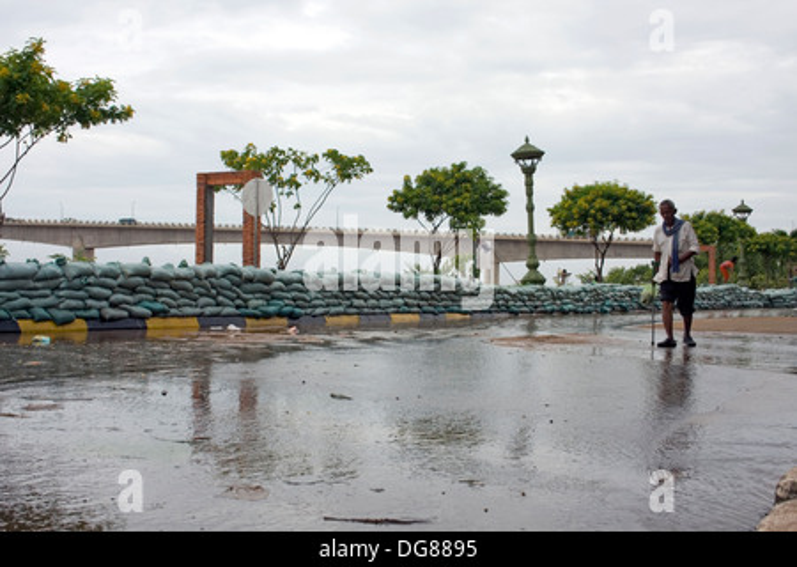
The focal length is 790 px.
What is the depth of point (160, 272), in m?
11.875
